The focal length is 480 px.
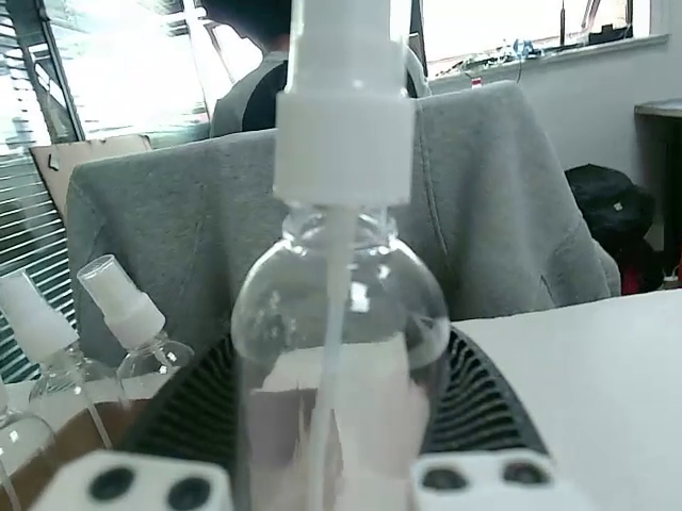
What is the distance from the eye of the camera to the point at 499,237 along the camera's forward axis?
45.1 cm

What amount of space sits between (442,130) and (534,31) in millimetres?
2340

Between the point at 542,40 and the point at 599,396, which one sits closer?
the point at 599,396

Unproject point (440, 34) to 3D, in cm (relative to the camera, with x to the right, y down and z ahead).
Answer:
(45.1, -110.7, 241.0)

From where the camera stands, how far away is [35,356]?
231 mm

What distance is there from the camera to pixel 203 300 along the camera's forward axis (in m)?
0.48

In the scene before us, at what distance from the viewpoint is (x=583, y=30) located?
7.775 feet

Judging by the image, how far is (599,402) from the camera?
0.29 metres

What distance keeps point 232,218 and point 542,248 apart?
300 millimetres

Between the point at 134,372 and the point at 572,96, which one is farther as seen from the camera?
the point at 572,96

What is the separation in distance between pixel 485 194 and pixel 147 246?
1.089ft

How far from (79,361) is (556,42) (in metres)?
2.68

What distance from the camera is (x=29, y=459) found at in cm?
21.6

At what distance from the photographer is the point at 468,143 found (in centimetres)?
43.4

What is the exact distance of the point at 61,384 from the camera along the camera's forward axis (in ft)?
0.77

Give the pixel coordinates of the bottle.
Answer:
[341, 351]

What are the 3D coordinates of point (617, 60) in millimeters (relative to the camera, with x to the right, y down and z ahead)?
(1210, -888, 2182)

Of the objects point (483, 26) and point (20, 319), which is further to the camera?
point (483, 26)
